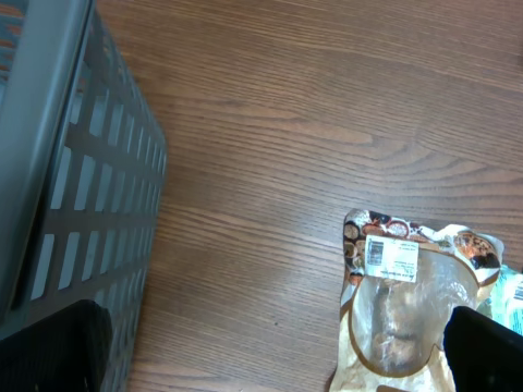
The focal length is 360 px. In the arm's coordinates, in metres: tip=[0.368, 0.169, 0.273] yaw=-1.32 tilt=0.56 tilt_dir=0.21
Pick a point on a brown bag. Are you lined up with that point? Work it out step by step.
Brown bag: at (396, 254)
Going straight down, the gripper lands at: (265, 256)
Error right in the image ≈ 0.125 m
Error up in the image ≈ 0.006 m
Image right, in the arm's axes = (cos(yaw), sin(yaw)) = (cos(-1.32), sin(-1.32)) = (0.248, -0.969)
Image up, in the arm's axes = (-sin(yaw), cos(yaw)) = (0.969, 0.248)
Move = error right × image right + error up × image up = 0.125 × (0.248, -0.969) + 0.006 × (0.969, 0.248) = (0.037, -0.120) m
Goal = tip + move = (0.368, 0.169) + (0.037, -0.120) = (0.405, 0.049) m
Length of the move = √(0.037² + (-0.120)²) = 0.126 m
Lined up (within 0.02 m)? 0.126 ≥ 0.02, so no
